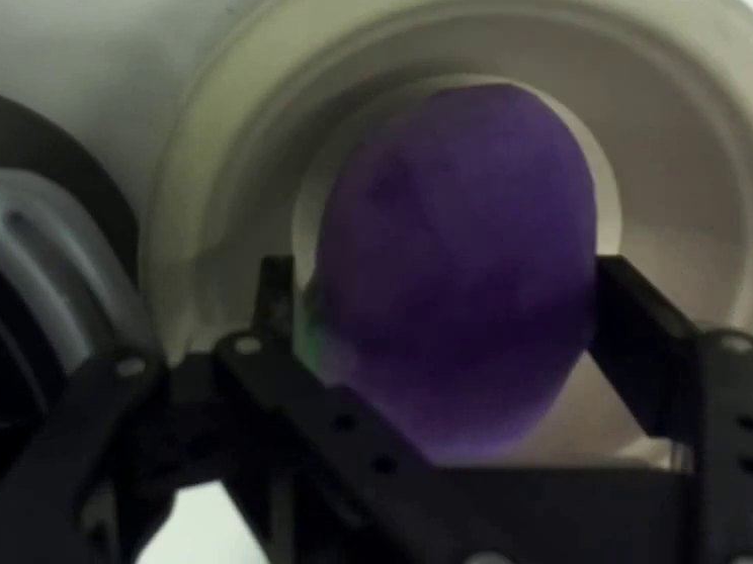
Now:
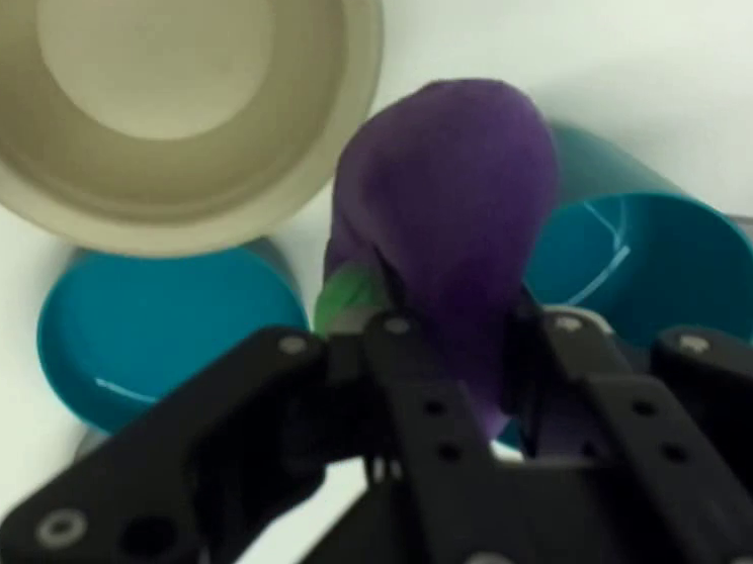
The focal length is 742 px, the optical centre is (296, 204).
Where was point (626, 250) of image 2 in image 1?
out of view
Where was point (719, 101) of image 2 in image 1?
out of view
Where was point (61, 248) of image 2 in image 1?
hidden
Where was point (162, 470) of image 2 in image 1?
on the gripper
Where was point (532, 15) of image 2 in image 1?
out of view
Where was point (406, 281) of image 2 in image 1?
on the gripper
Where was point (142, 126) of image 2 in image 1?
hidden
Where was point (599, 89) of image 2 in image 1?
out of view
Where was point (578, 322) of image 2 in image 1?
on the gripper
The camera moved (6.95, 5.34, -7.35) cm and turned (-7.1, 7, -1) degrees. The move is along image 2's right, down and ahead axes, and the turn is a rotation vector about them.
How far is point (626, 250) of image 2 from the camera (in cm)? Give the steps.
Same point in image 1: out of view, so can't triangulate
Depth by eye ≈ 33.2 cm
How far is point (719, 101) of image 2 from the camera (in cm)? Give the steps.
Same point in image 1: out of view, so can't triangulate
Depth by eye ≈ 31.4 cm
